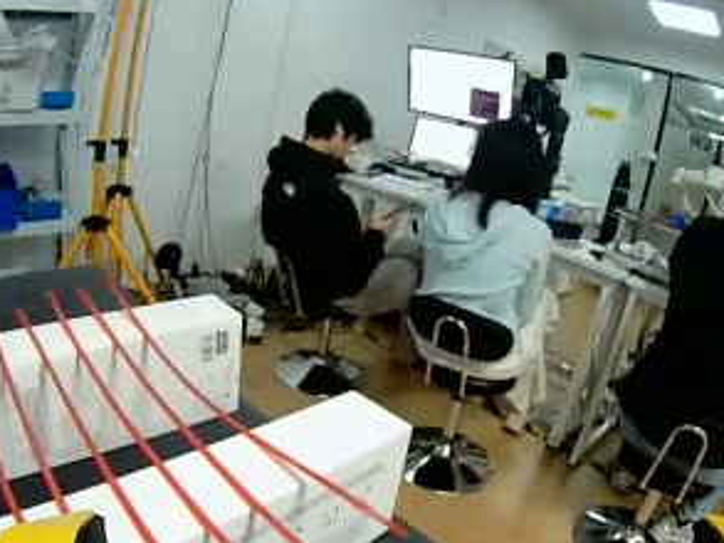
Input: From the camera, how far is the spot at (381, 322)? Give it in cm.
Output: Roughly 284.8 centimetres.
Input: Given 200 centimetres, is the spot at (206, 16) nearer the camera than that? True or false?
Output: False.
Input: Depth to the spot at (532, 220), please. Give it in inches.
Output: The camera is 52.6 inches from the spot at (532, 220).
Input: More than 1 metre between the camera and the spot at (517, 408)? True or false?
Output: True.
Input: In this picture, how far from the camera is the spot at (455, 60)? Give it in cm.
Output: Around 239.2 centimetres.
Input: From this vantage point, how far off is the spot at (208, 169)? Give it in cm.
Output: 277.8 centimetres from the camera.
